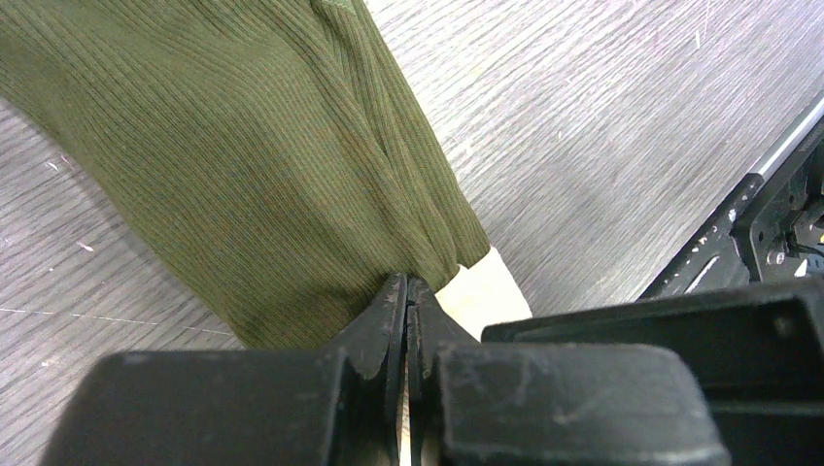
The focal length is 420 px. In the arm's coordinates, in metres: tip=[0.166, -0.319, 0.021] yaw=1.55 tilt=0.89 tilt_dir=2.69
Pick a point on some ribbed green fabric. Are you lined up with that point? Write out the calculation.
Ribbed green fabric: pixel (230, 107)
Going straight down, the gripper lands at: (394, 281)
Error right in the image ~ -0.056 m
Error up in the image ~ 0.055 m
Image right, in the arm's axes = (cos(yaw), sin(yaw)) = (cos(1.55), sin(1.55)) = (0.021, 1.000)
Image up, in the arm's axes = (-sin(yaw), cos(yaw)) = (-1.000, 0.021)
Move = error right * image right + error up * image up = -0.056 * (0.021, 1.000) + 0.055 * (-1.000, 0.021) = (-0.056, -0.055) m
Target = tip + move = (0.166, -0.319) + (-0.056, -0.055) = (0.110, -0.374) m
Distance to move = sqrt((-0.056)**2 + (-0.055)**2) = 0.078 m
Lined up (within 0.02 m)? 0.078 >= 0.02, so no
